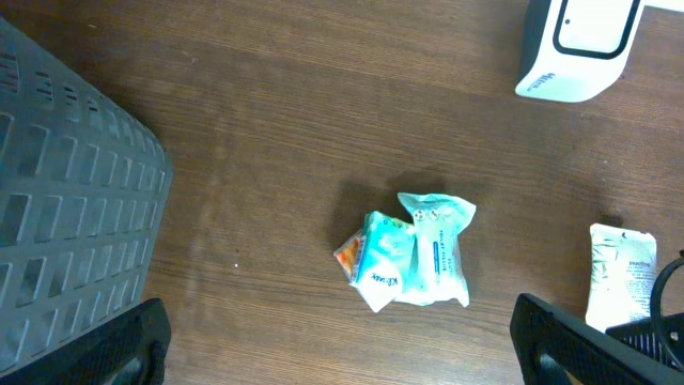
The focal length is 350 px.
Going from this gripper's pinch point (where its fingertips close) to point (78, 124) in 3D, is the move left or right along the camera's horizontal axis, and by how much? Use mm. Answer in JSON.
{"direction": "left", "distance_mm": 164}

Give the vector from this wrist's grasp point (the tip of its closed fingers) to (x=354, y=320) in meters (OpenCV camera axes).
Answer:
(0.014, 0.106, 0.286)

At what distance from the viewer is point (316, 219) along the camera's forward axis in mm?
390

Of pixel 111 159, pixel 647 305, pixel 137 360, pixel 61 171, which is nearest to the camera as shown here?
pixel 137 360

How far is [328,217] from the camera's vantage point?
390 mm

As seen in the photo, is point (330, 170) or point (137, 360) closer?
point (137, 360)

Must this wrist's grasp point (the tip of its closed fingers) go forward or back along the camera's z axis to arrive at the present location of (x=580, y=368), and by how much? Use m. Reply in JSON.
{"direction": "back", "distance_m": 0.028}

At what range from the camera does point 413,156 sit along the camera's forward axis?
398mm

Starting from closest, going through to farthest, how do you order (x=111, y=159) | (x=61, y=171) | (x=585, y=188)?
1. (x=61, y=171)
2. (x=111, y=159)
3. (x=585, y=188)

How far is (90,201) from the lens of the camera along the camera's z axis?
241mm

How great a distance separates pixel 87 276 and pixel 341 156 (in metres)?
0.257

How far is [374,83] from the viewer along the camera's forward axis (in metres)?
0.404

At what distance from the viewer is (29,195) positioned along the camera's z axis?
186 mm

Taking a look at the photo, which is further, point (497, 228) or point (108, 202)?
point (497, 228)

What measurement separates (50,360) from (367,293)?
0.297 metres

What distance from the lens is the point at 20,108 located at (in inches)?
6.78

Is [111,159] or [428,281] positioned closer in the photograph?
[111,159]

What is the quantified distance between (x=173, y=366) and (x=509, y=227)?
402 millimetres

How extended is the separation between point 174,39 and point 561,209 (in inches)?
19.33

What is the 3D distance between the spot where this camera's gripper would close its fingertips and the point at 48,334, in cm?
24.0

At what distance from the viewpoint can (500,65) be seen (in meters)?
0.409

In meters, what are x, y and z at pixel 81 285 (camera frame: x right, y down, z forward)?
(-0.191, 0.067, 0.251)

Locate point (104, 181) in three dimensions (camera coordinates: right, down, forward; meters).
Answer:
(-0.175, -0.009, 0.252)

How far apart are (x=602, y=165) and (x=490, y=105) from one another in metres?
0.149

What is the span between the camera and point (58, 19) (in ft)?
1.319

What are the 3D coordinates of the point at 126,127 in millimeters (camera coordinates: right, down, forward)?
(-176, -53, 280)

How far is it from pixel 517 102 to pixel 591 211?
152 millimetres
